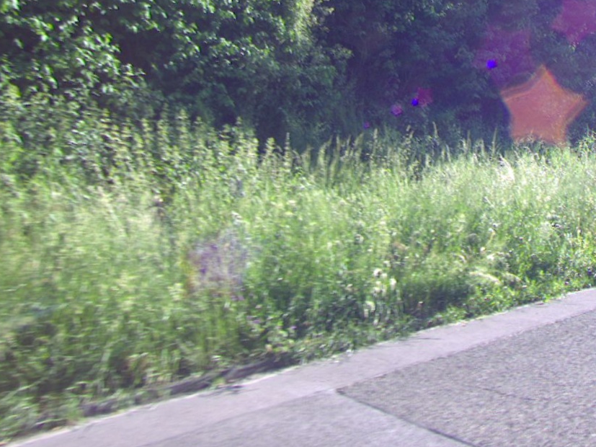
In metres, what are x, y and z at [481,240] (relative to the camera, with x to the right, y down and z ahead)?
(1.88, 0.16, 7.32)

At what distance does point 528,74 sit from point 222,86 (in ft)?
24.2

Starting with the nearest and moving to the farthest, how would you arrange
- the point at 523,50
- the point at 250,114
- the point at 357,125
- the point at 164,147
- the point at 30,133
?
the point at 164,147
the point at 30,133
the point at 250,114
the point at 357,125
the point at 523,50

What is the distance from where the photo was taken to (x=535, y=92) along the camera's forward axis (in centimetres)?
1453

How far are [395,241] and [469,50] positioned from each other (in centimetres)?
650

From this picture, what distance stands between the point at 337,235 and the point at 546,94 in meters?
8.76

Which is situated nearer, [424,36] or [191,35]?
[191,35]

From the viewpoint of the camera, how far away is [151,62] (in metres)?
8.84

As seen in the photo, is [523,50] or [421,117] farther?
[523,50]

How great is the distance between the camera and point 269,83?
408 inches

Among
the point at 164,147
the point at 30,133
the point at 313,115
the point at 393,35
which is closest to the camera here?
the point at 164,147

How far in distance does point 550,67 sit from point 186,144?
9068 millimetres

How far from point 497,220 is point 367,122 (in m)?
4.32

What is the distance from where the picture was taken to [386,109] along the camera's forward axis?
1193cm

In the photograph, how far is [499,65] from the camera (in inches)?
545

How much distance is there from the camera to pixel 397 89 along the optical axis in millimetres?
13065

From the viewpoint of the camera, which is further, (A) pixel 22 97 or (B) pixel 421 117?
(B) pixel 421 117

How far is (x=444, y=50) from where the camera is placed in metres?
14.0

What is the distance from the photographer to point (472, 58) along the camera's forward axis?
13130 millimetres

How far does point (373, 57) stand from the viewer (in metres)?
13.0

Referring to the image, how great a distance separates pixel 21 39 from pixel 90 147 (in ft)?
4.54

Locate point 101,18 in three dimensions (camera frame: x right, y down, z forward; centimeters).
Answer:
(-237, -237, 849)

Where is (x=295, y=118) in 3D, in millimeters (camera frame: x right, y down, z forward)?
(-37, -1451, 10228)
